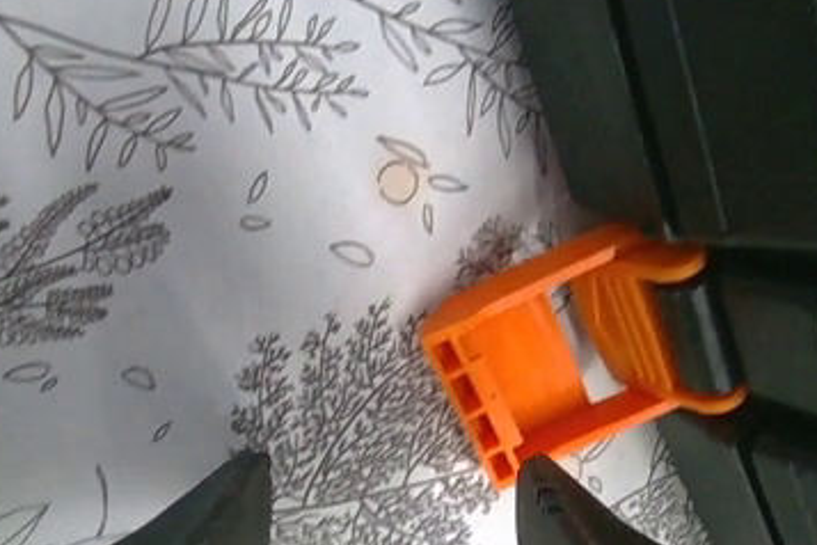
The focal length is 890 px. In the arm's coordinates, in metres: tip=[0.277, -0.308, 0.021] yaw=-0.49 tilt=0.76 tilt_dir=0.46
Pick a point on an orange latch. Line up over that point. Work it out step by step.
Orange latch: pixel (500, 351)
Going straight down, the gripper lands at: (358, 450)
Offset right in the picture ≈ 0.025 m
Offset up in the picture ≈ 0.017 m
Picture right, in the arm's axes = (cos(yaw), sin(yaw)) = (cos(-0.49), sin(-0.49)) = (0.882, -0.471)
Picture up, in the arm's axes = (-sin(yaw), cos(yaw)) = (0.471, 0.882)
Move = offset right * picture right + offset up * picture up = 0.025 * (0.882, -0.471) + 0.017 * (0.471, 0.882) = (0.030, 0.003) m
Target = tip + move = (0.277, -0.308) + (0.030, 0.003) = (0.307, -0.305) m
Distance to move = sqrt(0.030^2 + 0.003^2) = 0.030 m
Lined up already (within 0.02 m)? 0.030 >= 0.02, so no
